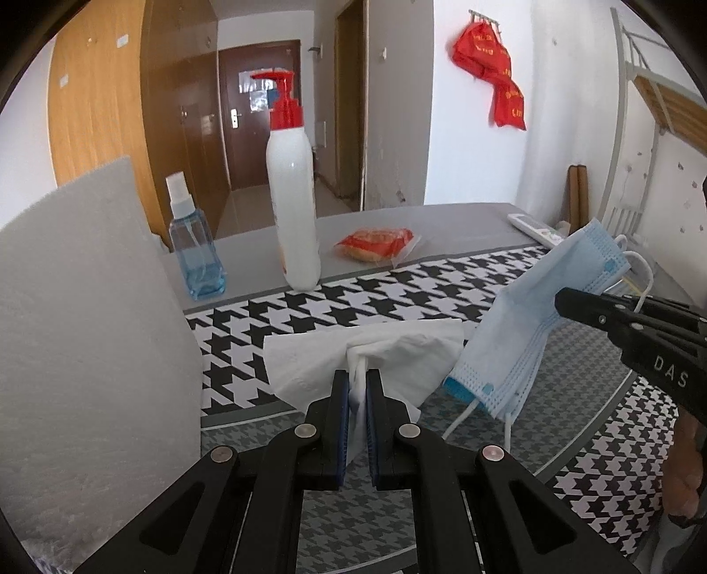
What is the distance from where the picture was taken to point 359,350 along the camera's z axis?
119 mm

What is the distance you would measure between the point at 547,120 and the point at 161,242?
230.1 centimetres

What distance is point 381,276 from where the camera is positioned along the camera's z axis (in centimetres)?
27.6

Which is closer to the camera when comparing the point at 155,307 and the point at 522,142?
the point at 155,307

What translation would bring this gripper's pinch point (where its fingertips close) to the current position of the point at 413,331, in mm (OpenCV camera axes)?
(29, -23, 0)

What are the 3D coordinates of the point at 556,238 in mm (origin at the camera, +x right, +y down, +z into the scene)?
(313, -107, 329)

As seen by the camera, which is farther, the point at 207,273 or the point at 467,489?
the point at 207,273

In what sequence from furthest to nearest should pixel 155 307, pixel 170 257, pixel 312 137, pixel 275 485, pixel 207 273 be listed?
pixel 312 137 > pixel 170 257 > pixel 207 273 > pixel 155 307 > pixel 275 485

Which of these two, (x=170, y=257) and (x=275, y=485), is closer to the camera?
(x=275, y=485)

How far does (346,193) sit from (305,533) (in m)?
2.85

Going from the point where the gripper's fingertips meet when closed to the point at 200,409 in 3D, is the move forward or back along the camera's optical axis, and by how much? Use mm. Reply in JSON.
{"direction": "forward", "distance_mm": 27}

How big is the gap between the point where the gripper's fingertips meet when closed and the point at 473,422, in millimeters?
89

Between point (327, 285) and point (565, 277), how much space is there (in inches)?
8.08

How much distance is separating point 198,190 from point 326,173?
1.67 metres

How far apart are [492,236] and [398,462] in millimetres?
375

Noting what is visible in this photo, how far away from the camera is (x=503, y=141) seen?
1.14 m

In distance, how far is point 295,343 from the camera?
0.13m

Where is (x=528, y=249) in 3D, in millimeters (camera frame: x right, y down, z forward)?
(254, -85, 335)

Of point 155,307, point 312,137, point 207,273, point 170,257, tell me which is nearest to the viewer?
point 155,307

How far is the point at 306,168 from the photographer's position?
0.627 feet

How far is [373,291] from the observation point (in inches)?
10.04

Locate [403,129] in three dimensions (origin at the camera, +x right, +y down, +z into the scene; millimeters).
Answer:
(258, -963, 1232)

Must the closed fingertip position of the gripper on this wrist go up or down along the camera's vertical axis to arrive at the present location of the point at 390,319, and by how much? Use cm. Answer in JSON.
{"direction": "up", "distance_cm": 2.5}

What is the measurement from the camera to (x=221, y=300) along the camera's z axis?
24.8 centimetres

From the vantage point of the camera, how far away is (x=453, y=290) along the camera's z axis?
257 millimetres

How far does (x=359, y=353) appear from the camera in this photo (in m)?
0.12

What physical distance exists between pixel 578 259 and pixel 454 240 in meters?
0.23
